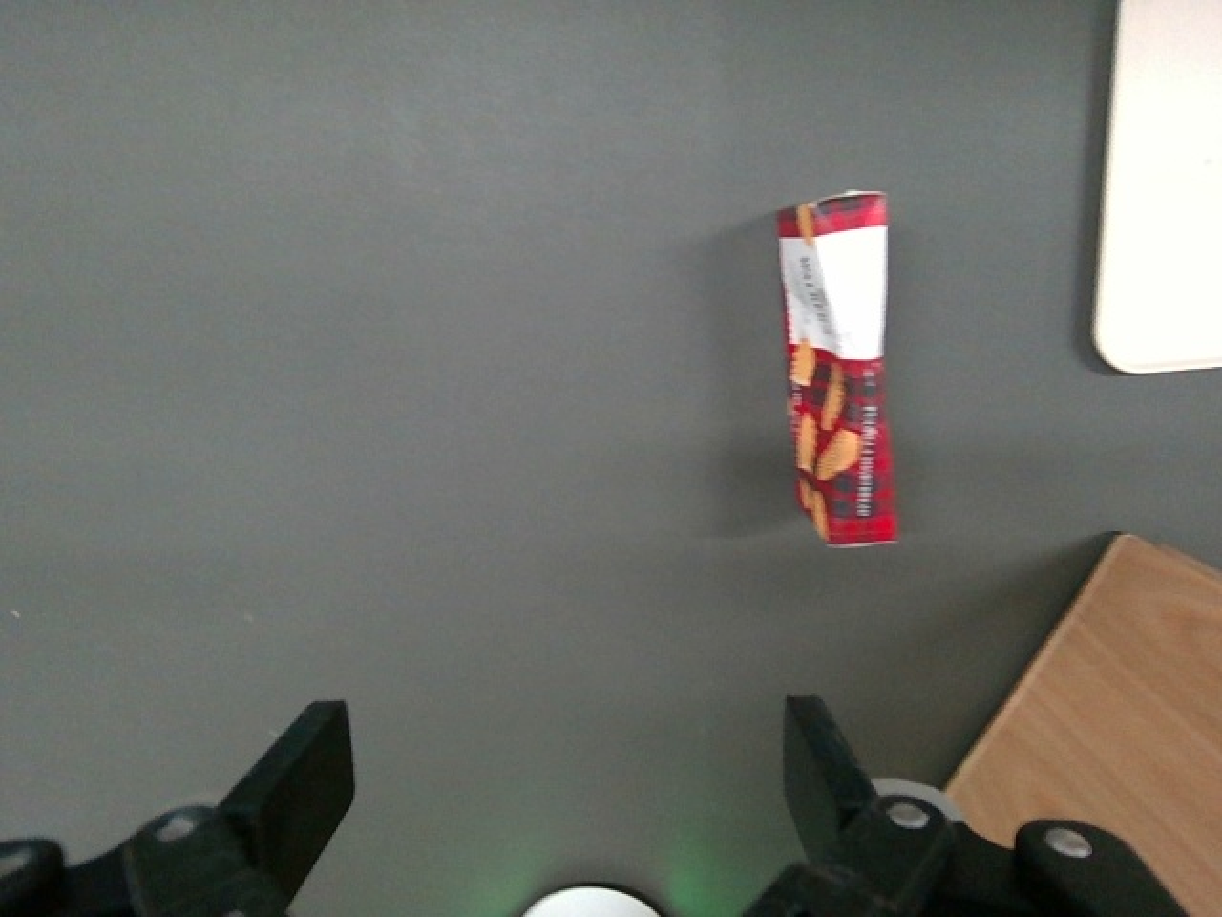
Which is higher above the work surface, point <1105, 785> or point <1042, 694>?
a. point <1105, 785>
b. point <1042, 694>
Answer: a. point <1105, 785>
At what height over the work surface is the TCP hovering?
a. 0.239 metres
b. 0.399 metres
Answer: b. 0.399 metres
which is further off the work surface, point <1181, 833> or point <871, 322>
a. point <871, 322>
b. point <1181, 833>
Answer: b. point <1181, 833>
